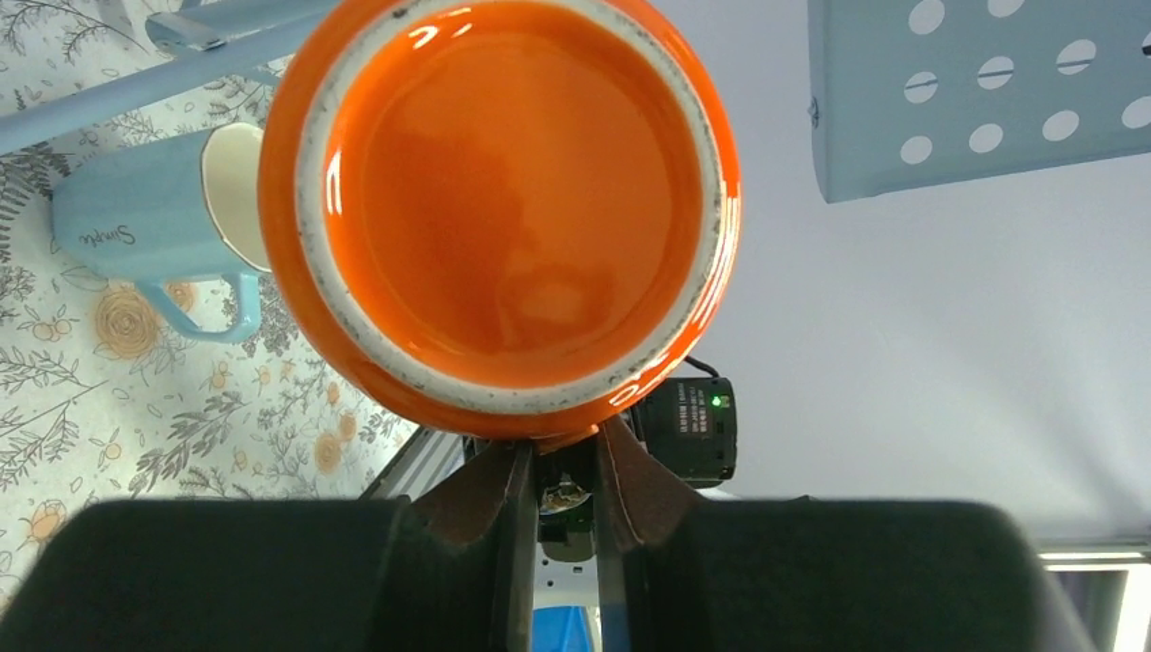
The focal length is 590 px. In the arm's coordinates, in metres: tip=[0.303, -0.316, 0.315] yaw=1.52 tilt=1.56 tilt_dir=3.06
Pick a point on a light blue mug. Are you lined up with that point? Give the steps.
Light blue mug: pixel (154, 207)
Where the gripper would land if lowered straight down: left of the image
Error right in the image: about 0.013 m
Error up in the image: about 0.151 m
Image right, in the arm's axes = (cos(yaw), sin(yaw)) = (cos(1.52), sin(1.52)) = (0.051, 0.999)
Image up, in the arm's axes = (-sin(yaw), cos(yaw)) = (-0.999, 0.051)
Move = error right * image right + error up * image up = 0.013 * (0.051, 0.999) + 0.151 * (-0.999, 0.051) = (-0.150, 0.021) m
Target = tip + move = (0.303, -0.316) + (-0.150, 0.021) = (0.153, -0.295) m
Length of the move = sqrt((-0.150)^2 + 0.021^2) = 0.151 m
Lined up (within 0.02 m)? 0.151 >= 0.02, so no
